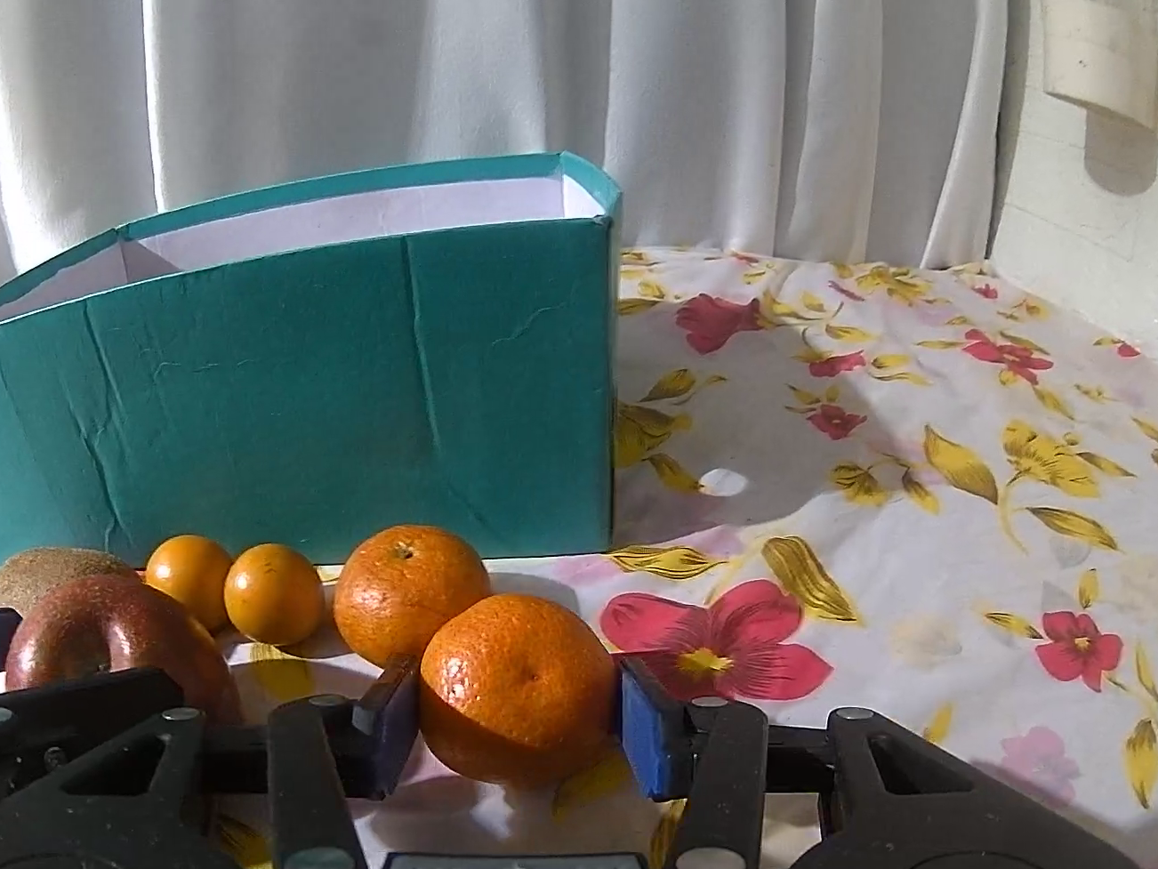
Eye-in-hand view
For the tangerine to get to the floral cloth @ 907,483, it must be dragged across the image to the right.
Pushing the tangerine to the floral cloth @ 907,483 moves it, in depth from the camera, farther
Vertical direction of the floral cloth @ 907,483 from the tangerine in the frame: up
